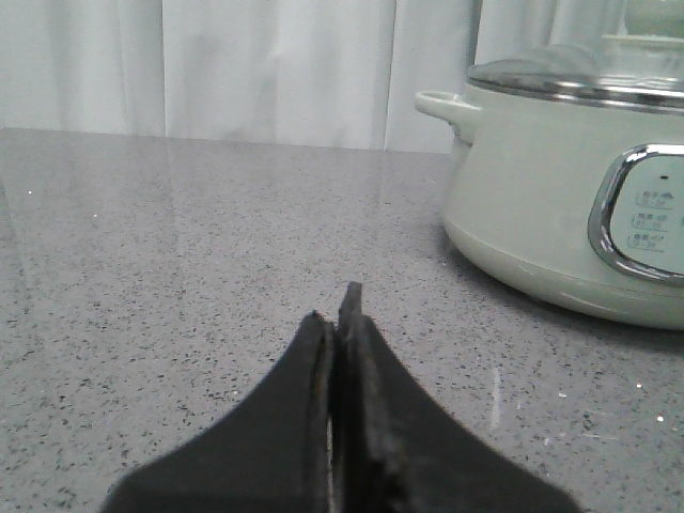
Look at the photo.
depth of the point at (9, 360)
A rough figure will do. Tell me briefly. The camera is separated from the point at (9, 360) by 26 cm.
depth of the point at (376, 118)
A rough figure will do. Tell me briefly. The camera is separated from the point at (376, 118) by 76 cm.
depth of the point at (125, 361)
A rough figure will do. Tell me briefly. The camera is separated from the point at (125, 361) by 26 cm.
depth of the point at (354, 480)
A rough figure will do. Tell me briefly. The camera is separated from the point at (354, 480) by 8 cm.
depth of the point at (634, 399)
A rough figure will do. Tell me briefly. The camera is separated from the point at (634, 399) by 26 cm.
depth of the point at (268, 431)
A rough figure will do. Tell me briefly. The camera is separated from the point at (268, 431) by 7 cm.
